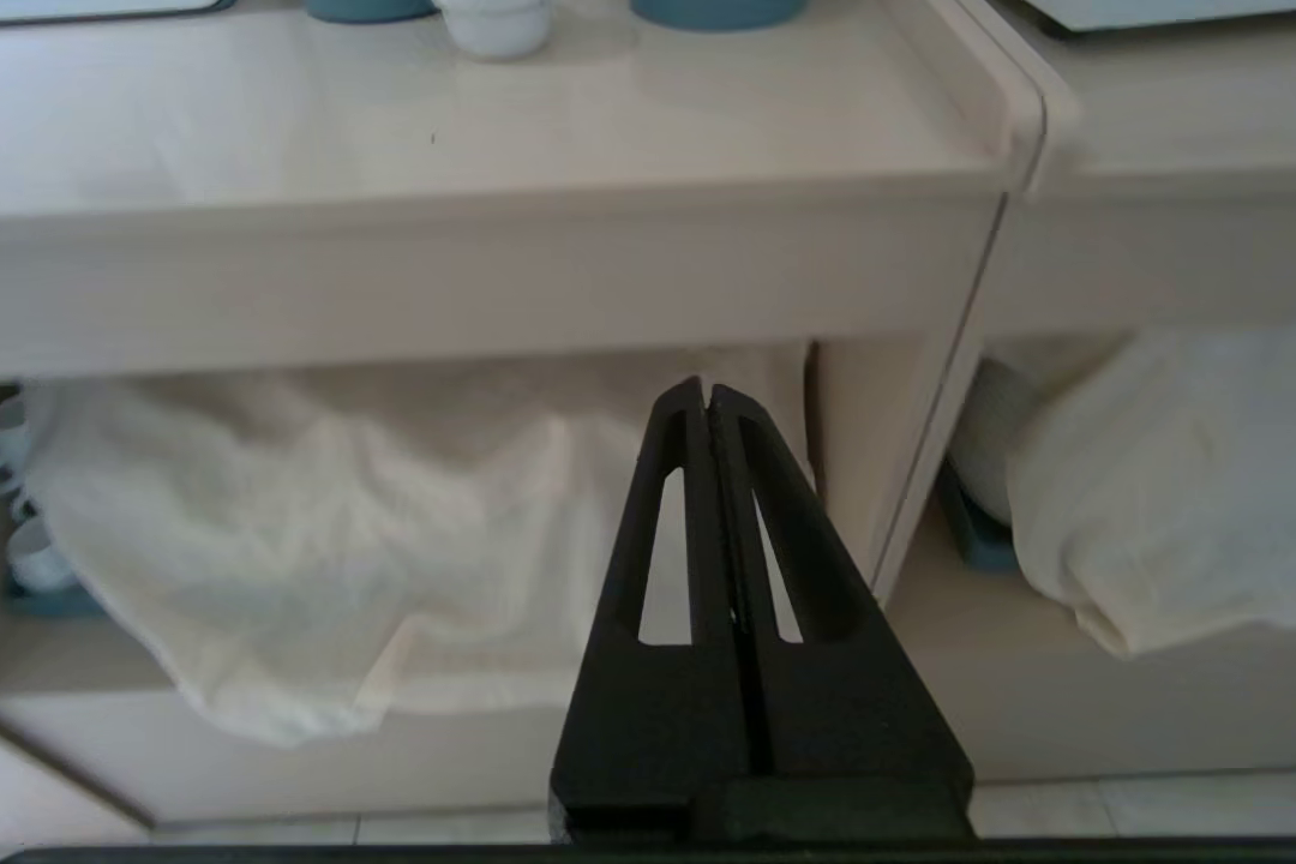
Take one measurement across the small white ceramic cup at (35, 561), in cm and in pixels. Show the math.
Actual span ≈ 6.7 cm
Opposite edges: (16, 530), (54, 590)
Apparent span = √((54 − 16)² + (590 − 530)²) = 71 px
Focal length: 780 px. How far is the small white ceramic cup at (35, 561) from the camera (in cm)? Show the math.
Depth = focal length × actual span / apparent span = 780 × 6.7 / 71 = 73.6 cm
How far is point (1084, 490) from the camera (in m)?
0.672
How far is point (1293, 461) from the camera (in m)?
0.655
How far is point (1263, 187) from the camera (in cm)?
36.3
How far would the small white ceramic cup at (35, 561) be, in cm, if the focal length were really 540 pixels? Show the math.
Depth = focal length × actual span / apparent span = 540 × 6.7 / 71 = 51.0 cm
